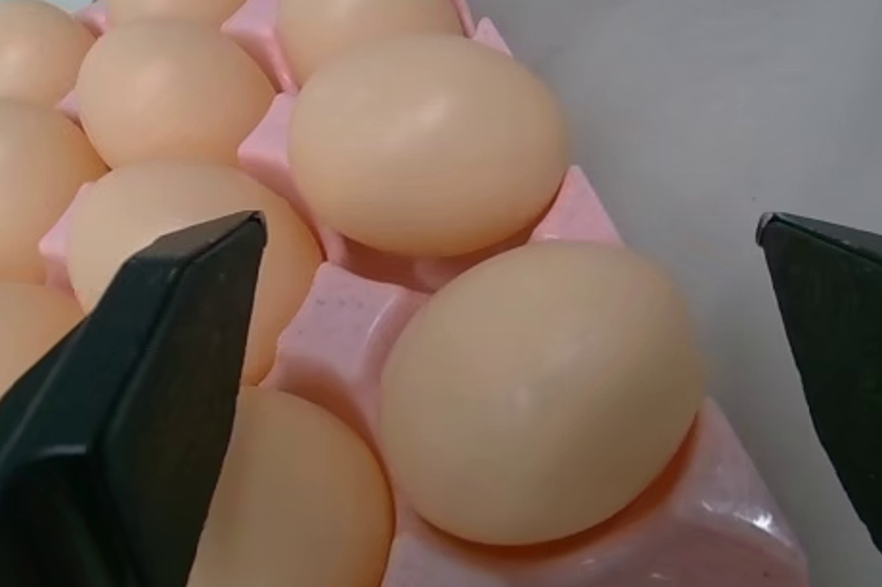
| the pink egg carton range from camera (millimetres) | 92 |
| the corner egg physical width (millimetres) | 44 |
| distance camera to the corner egg (millimetres) | 88 |
| direct distance the corner egg–the pink egg carton (millimetres) | 31 |
